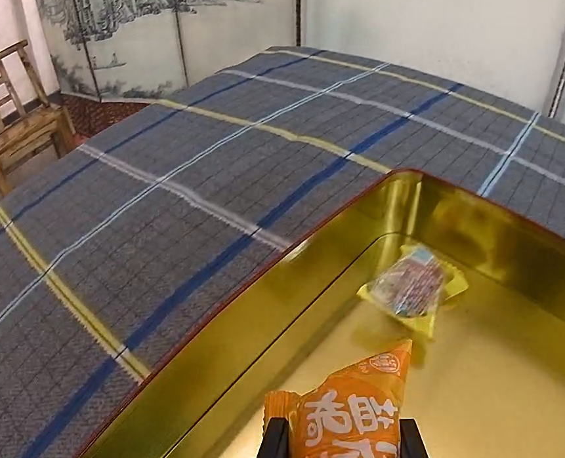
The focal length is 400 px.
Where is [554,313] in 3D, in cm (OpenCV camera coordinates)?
(14.9, 4.0, 18.2)

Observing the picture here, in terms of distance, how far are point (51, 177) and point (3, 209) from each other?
5.6 centimetres

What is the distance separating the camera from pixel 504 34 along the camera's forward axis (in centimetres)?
51.7

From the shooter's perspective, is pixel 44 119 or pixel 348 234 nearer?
pixel 348 234

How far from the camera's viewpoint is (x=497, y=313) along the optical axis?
19.1 cm

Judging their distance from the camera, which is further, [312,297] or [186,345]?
[312,297]

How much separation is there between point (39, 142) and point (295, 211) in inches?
68.47

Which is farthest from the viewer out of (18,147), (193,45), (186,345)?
(18,147)

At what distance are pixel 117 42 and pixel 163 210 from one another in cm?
126.0

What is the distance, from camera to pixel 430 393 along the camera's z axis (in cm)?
16.2

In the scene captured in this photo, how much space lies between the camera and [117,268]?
0.786 ft

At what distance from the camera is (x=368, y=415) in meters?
0.10

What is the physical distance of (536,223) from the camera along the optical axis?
0.567 feet

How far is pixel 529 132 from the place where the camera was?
1.210 ft

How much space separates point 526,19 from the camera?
47.9cm

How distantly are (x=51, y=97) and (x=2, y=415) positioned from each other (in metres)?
2.05

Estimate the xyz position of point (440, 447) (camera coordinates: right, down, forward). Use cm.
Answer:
(6.6, 9.0, 14.1)

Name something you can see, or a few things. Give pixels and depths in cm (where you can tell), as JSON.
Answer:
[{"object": "small clear-wrapped snack", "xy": [414, 290]}, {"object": "plaid tablecloth", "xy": [181, 208], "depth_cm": 27.9}]
